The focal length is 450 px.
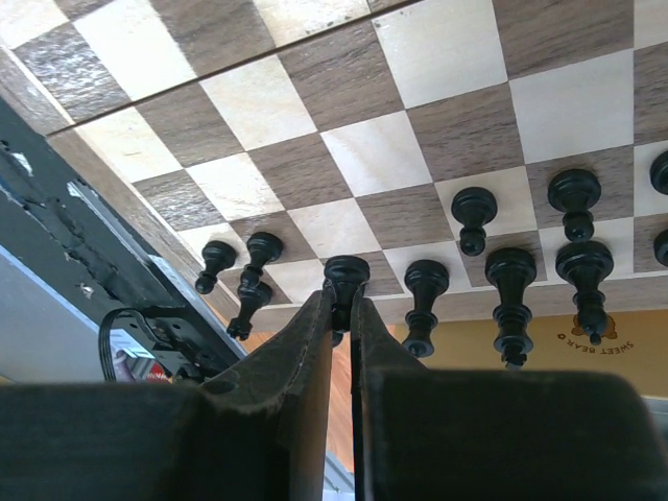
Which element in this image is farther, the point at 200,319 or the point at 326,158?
the point at 200,319

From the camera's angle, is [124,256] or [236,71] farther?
[124,256]

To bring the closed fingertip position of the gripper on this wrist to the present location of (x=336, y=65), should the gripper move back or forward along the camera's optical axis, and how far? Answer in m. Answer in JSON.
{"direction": "back", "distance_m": 0.018}

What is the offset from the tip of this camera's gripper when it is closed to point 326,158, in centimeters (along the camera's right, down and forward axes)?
(-0.5, -5.0, 0.9)

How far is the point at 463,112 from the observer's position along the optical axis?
0.433ft

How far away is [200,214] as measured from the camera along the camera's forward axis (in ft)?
0.650

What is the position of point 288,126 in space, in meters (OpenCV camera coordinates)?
(-0.015, -0.042, 0.152)

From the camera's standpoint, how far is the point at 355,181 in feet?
0.533

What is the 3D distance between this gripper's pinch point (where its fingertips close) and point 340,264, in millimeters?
49

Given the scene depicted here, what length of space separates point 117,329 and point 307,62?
11.97 inches

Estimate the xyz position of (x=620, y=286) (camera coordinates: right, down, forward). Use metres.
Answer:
(0.113, 0.014, 0.170)

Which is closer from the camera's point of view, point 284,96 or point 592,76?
point 592,76

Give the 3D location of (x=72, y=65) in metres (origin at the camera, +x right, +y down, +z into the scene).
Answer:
(-0.088, -0.063, 0.155)

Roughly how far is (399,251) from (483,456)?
0.512ft

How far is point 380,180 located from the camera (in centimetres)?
15.9

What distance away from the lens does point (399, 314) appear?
219 millimetres

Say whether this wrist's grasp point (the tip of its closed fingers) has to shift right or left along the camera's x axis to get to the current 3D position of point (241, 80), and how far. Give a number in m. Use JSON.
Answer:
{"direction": "left", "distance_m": 0.032}

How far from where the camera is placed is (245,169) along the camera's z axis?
0.172 meters

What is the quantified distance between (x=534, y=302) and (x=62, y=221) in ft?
0.876

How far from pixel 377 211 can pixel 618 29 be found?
94 mm

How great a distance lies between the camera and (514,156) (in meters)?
0.139

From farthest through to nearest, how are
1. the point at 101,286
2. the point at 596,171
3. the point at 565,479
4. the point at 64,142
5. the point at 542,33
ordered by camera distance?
the point at 101,286
the point at 64,142
the point at 596,171
the point at 542,33
the point at 565,479

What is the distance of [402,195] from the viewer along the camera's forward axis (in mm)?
162

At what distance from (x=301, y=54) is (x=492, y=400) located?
0.122m

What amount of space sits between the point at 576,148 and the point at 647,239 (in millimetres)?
48

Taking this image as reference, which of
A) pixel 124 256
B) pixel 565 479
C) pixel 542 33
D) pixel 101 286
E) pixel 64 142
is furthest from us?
pixel 101 286

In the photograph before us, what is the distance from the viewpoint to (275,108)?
147 mm
